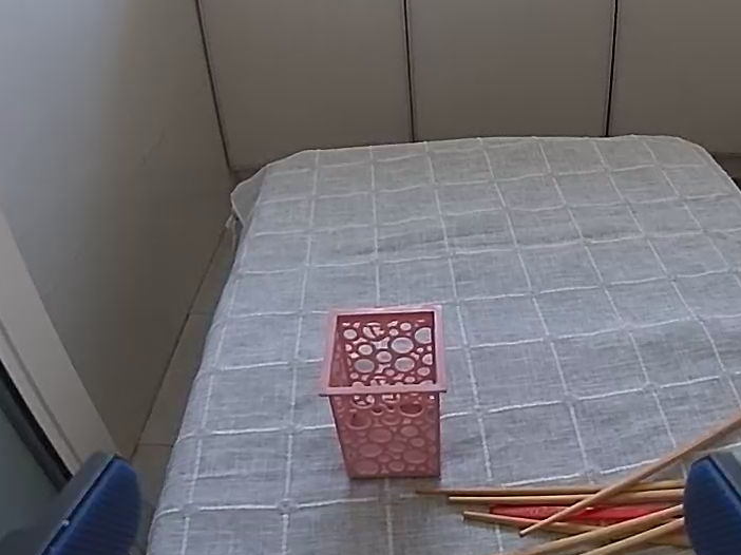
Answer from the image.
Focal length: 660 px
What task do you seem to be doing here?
Probably putting the sticks in the holder.

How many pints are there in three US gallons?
There are 24 US pints in three US gallons.

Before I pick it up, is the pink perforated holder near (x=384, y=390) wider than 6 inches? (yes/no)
No.

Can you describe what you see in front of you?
I see a surface covered with a grey cloth that has a grid of pale lines, with plain panels behind it and a strip of floor to the left. A pink open-topped holder with round cut-outs stands on the cloth. Several thin wooden sticks and something red lie near the lower right, and blue gripper fingertips show at both lower corners.

